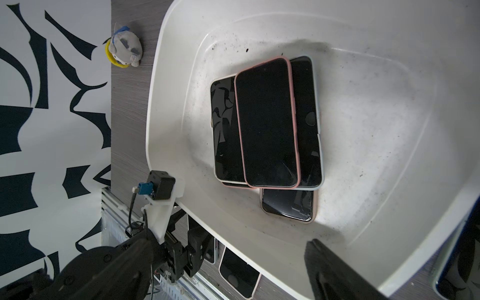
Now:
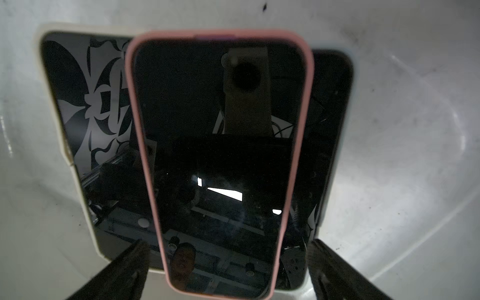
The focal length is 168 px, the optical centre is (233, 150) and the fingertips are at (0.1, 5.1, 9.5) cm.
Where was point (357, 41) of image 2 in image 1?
[319, 49]
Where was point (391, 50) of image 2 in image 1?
[340, 45]
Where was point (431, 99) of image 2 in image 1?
[379, 61]
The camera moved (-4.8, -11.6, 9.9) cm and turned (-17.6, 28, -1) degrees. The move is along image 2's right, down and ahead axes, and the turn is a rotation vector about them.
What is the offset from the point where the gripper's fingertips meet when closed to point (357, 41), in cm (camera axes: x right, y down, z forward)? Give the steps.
Same point in image 1: (319, 49)
Lens distortion: small
Without the rotation = (319, 49) rotated by (17.6, -28, 1) degrees = (242, -17)
Parallax in x = 242 - 357 = -115 px
Pixels from centre = 242 - 233 = 9 px
Depth = (focal length × move right - pixels from centre × move ahead) / parallax = (168 × (-4.8) - 9 × 9.9) / (-115) = (-806.4 - 89.1) / (-115) = -895.5 / (-115) = 7.8 cm
Right of the camera ≈ 5.8 cm
Down from the camera ≈ -4.7 cm
From the fingertips = (right, down, depth) - fingertips = (5.8, -4.7, 7.8) - (0.1, 5.1, 9.5) = (5.7, -9.8, -1.7) cm
Is that point where the fingertips would close? no
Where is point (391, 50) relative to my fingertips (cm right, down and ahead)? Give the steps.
Same point in image 1: (340, 45)
Lens distortion: small
Without the rotation = (340, 45) rotated by (17.6, -28, 1) degrees = (261, -13)
Parallax in x = 261 - 391 = -130 px
Pixels from centre = 261 - 233 = 28 px
Depth = (focal length × move right - pixels from centre × move ahead) / parallax = (168 × (-4.8) - 28 × 9.9) / (-130) = (-806.4 - 277.2) / (-130) = -1083.6 / (-130) = 8.3 cm
Right of the camera ≈ 7.8 cm
Down from the camera ≈ -4.6 cm
From the fingertips = (right, down, depth) - fingertips = (7.8, -4.6, 8.3) - (0.1, 5.1, 9.5) = (7.7, -9.7, -1.2) cm
Is that point where the fingertips would close? no
